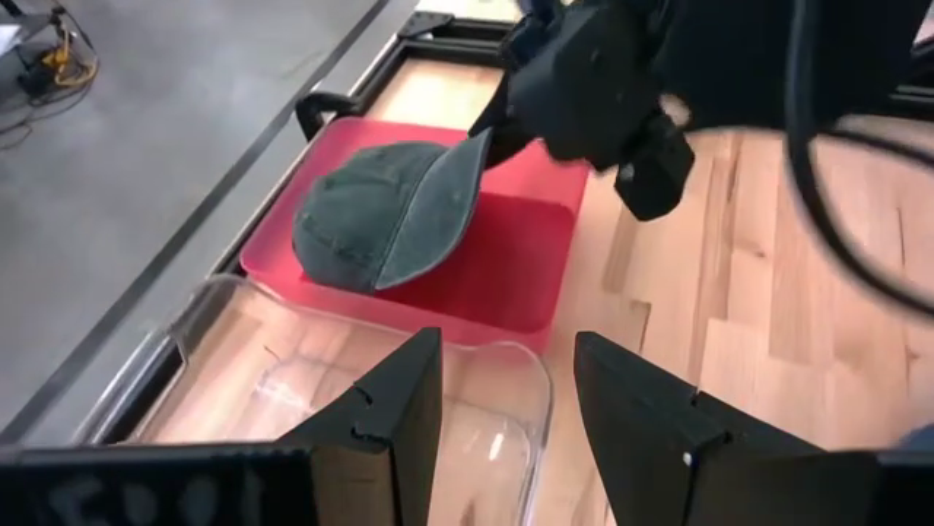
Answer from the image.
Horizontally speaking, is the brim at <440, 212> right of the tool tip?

No

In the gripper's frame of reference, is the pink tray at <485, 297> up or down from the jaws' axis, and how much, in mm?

down: 97

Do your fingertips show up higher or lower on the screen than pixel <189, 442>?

Higher

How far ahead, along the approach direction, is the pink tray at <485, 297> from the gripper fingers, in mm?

253

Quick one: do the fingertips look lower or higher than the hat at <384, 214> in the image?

Lower

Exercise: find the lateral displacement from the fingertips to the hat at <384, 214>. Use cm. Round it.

left: 7

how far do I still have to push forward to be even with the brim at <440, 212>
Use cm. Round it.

20

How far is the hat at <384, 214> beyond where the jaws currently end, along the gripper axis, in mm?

232

